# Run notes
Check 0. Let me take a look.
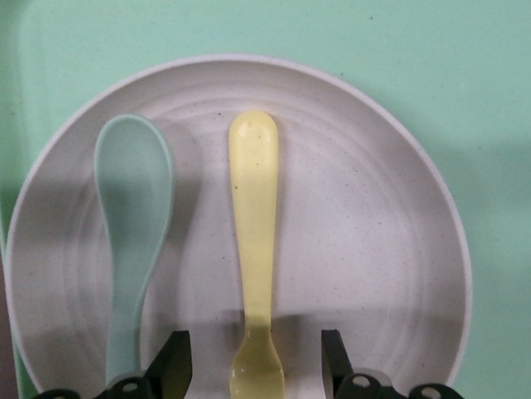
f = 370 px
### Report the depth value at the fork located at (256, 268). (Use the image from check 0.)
16.5 centimeters.

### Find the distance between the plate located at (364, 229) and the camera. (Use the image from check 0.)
17.0 centimeters.

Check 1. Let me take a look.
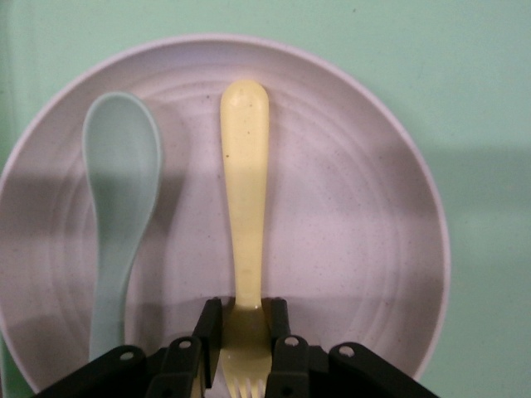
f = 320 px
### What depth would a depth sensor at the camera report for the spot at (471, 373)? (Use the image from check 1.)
16.2 centimeters.

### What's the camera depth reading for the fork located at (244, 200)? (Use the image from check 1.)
14.1 centimeters.

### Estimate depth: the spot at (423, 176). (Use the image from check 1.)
13.1 centimeters.

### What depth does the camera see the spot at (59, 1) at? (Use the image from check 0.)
18.2 centimeters.

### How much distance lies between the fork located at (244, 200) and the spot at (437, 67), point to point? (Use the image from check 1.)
11.0 centimeters.

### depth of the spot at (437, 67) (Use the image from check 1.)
14.9 centimeters.

